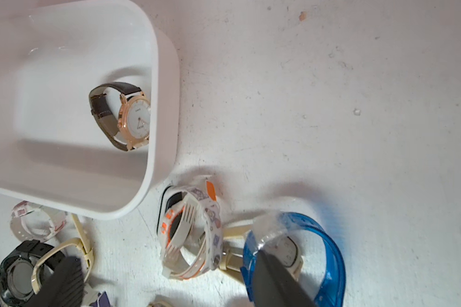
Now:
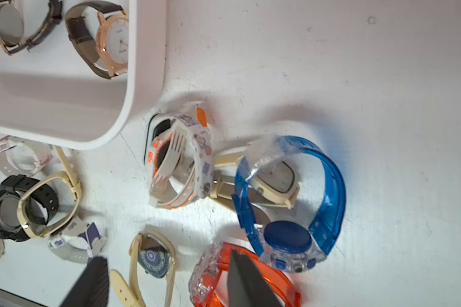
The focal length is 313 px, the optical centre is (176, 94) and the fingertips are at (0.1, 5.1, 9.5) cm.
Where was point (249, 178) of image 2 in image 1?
[256, 252]
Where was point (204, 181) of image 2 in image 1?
[215, 253]
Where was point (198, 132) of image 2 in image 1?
[208, 206]
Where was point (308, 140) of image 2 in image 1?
[308, 217]
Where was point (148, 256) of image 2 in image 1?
out of view
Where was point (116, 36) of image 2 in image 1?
[135, 114]
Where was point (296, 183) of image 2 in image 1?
[299, 257]
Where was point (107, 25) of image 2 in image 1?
[129, 105]
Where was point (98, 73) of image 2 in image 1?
[117, 145]
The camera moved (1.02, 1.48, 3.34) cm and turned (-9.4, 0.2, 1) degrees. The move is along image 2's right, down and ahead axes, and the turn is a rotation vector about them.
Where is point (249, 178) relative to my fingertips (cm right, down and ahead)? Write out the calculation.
In image 1: (256, 252)
Lens distortion: small, but non-square pixels can throw off triangulation
Depth by eye: about 19.1 cm
Right of the camera: about 4.5 cm
Down from the camera: about 4.8 cm
Offset = (right, down, depth) - fingertips = (4.5, 4.8, 19.1) - (0.1, 5.1, 9.5) = (4.4, -0.3, 9.6) cm
Between the fingers? no
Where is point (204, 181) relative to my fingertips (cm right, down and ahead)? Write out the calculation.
In image 1: (215, 253)
Lens distortion: small, but non-square pixels can throw off triangulation
Depth by eye: about 22.1 cm
Right of the camera: about 2.0 cm
Down from the camera: about 5.7 cm
Offset = (right, down, depth) - fingertips = (2.0, 5.7, 22.1) - (0.1, 5.1, 9.5) = (1.9, 0.6, 12.6) cm
Between the fingers? no
